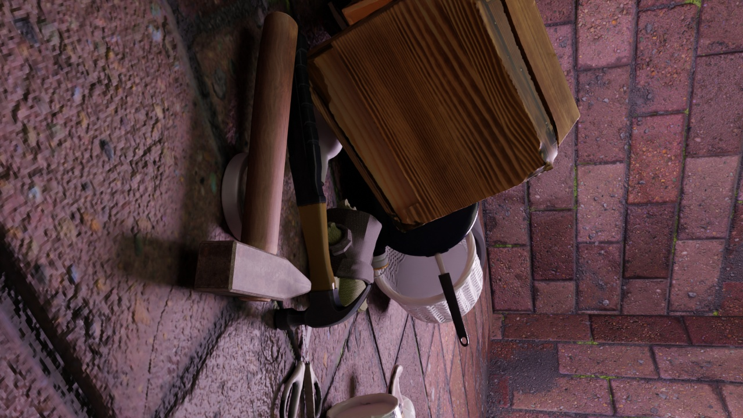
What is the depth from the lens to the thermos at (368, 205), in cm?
86.5
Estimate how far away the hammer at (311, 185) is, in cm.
60.1
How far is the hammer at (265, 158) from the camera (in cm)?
53.9
